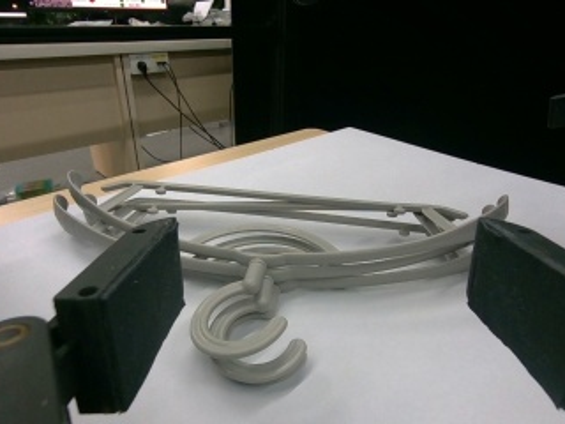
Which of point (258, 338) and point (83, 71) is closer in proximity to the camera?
point (258, 338)

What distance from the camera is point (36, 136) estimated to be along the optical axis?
4.908 feet

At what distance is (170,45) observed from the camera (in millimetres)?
1600

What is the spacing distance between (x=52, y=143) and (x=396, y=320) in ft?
5.400

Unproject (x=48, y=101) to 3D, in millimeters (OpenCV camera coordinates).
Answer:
(-891, -422, 1473)

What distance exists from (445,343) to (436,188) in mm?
272

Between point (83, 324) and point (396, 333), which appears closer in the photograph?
point (83, 324)

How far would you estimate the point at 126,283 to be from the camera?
0.074m

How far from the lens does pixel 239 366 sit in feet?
0.771

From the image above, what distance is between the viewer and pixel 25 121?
145.2 centimetres

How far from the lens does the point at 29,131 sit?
1475mm

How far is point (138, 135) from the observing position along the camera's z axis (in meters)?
1.729

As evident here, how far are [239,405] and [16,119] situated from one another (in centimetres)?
161.5

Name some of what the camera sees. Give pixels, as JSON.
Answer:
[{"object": "hangers", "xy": [292, 239]}]

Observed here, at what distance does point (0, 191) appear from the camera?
1.917 metres

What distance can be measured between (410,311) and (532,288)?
229 millimetres

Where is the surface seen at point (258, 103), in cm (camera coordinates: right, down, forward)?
(-9.6, -44.9, 158.1)

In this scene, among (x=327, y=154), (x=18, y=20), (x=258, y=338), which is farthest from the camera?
(x=18, y=20)
